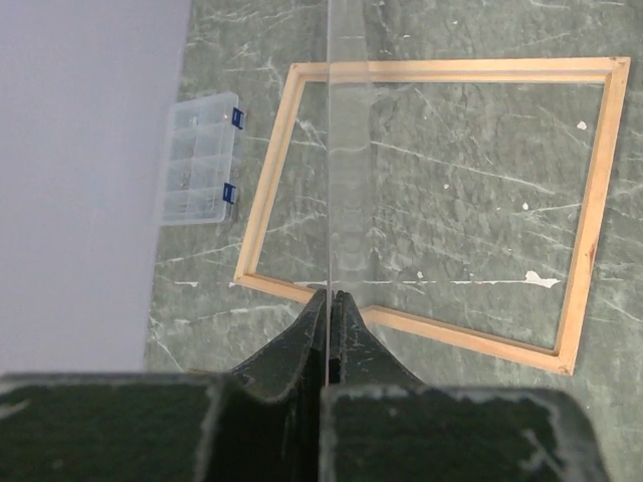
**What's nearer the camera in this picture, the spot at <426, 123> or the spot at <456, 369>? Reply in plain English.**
Going with the spot at <456, 369>.

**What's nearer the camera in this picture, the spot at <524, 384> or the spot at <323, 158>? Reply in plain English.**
Going with the spot at <524, 384>.

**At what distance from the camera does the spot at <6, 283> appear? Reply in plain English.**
It's roughly 0.555 m from the lens.

